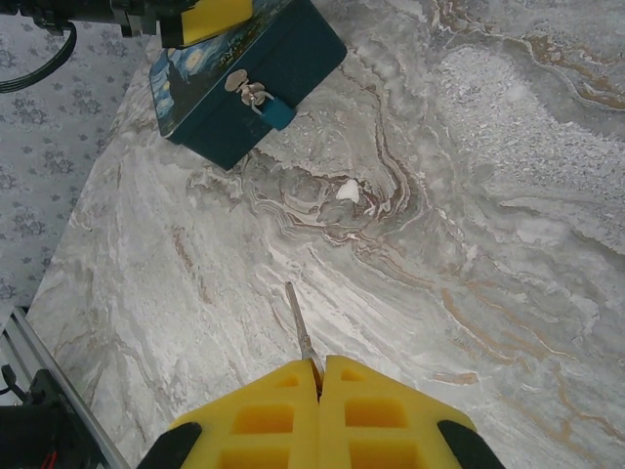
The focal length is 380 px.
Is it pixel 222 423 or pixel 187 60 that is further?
pixel 187 60

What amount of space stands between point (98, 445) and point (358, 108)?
0.414 meters

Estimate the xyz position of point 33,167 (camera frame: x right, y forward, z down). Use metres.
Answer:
(-0.465, 0.626, -0.112)

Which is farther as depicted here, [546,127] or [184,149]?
[184,149]

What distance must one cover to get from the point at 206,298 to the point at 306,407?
30.3cm

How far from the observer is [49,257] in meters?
0.670

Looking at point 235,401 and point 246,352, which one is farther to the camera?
point 246,352

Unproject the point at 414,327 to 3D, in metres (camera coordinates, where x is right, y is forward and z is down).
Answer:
(0.061, 0.230, 0.056)

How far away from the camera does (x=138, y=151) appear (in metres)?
0.541

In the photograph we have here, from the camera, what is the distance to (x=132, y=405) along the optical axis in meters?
0.371

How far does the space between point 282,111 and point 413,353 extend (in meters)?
0.238

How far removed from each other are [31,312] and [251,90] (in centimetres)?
53.5

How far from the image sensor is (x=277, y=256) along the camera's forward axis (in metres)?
0.316

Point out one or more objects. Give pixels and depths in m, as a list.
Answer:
- painted box (293, 59): 0.321 m

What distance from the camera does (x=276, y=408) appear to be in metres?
0.072

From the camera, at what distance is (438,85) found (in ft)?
0.896

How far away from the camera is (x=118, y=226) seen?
0.506m

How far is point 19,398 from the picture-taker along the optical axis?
0.514 metres
